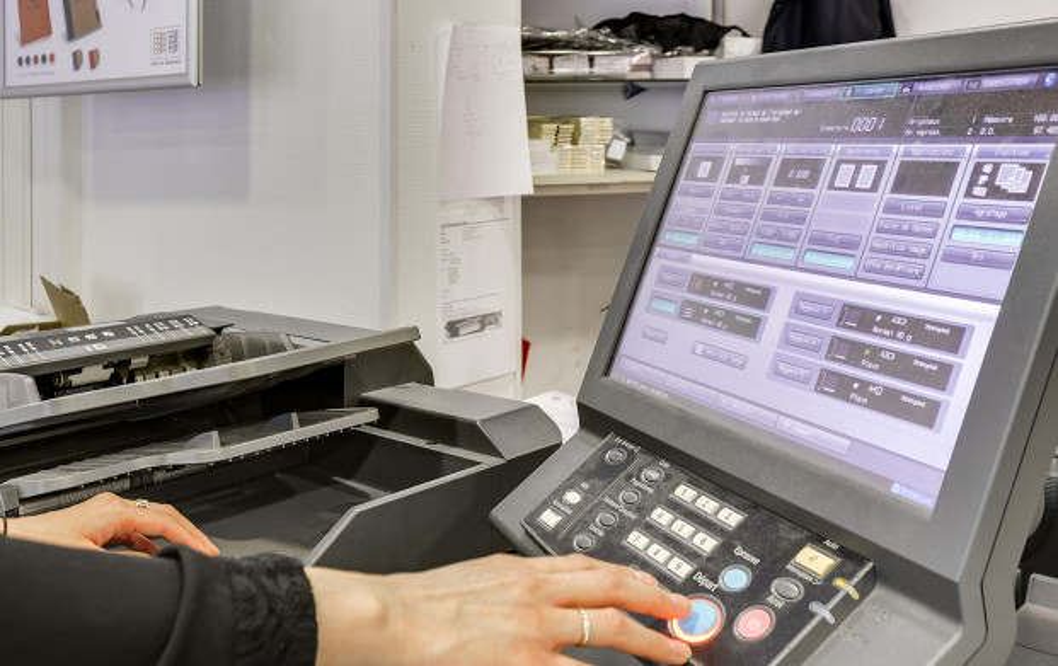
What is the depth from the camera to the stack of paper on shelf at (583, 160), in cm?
229.7
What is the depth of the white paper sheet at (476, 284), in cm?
158.0
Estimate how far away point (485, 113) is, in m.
1.495
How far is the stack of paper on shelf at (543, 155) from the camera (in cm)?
215.2
